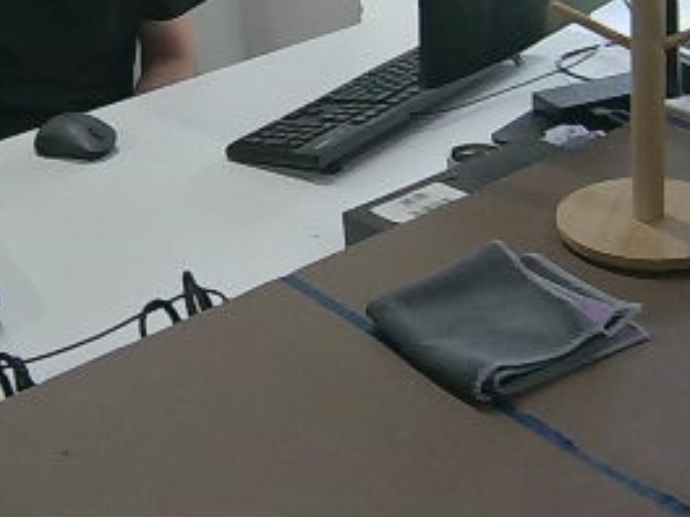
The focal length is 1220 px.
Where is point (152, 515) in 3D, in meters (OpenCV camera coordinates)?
(-0.102, 0.135, 0.653)

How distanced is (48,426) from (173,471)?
96mm

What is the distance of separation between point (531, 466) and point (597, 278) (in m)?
0.21

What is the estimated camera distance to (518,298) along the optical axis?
79.5 centimetres

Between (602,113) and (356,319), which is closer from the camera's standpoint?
(356,319)

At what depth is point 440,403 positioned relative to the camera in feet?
2.39

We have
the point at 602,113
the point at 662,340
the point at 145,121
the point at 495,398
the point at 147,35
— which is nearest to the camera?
the point at 495,398

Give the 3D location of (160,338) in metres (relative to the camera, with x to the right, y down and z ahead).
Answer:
(-0.123, 0.053, 0.812)

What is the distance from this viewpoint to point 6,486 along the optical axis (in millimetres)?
682

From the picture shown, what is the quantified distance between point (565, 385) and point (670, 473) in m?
0.09

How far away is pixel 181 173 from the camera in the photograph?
1.32 meters

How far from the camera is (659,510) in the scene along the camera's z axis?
0.64 metres

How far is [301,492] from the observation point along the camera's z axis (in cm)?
66.4

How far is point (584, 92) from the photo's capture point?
1.33 meters

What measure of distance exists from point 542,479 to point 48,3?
1.28 metres

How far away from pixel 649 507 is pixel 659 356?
139mm

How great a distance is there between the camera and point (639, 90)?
85.5cm

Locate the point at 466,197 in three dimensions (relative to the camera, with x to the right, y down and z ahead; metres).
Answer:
(0.095, -0.049, 0.968)

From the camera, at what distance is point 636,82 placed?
85.3cm

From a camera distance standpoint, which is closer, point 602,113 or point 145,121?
point 602,113

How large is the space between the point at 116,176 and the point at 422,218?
51.1 cm

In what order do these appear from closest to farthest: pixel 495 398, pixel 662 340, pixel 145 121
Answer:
pixel 495 398
pixel 662 340
pixel 145 121

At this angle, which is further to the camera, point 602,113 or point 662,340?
point 602,113
